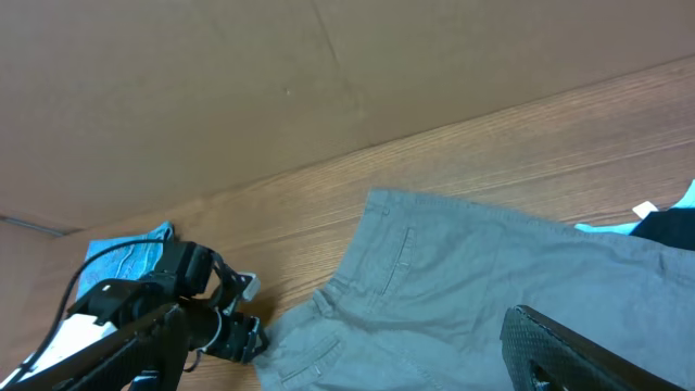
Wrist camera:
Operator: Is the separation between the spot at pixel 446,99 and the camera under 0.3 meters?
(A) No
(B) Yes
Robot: A
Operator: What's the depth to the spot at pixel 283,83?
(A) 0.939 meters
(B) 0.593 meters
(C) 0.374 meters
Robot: B
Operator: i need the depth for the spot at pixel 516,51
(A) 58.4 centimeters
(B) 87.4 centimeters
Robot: A
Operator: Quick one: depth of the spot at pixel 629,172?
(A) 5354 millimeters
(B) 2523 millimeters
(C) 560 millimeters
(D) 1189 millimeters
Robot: C
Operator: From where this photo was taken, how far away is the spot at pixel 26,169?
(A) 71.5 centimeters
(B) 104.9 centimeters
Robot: A
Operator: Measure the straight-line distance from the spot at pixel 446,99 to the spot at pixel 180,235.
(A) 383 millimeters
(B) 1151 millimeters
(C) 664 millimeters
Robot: C
